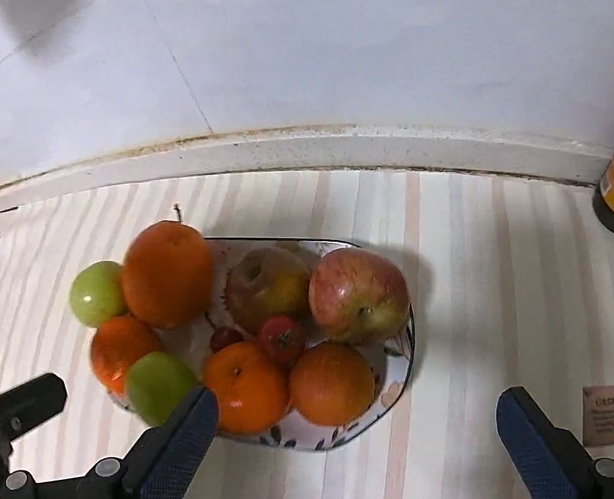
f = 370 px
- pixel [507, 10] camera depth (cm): 19
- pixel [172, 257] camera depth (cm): 25
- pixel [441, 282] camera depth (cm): 28
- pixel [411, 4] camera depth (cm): 21
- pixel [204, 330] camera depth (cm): 29
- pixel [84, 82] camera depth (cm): 29
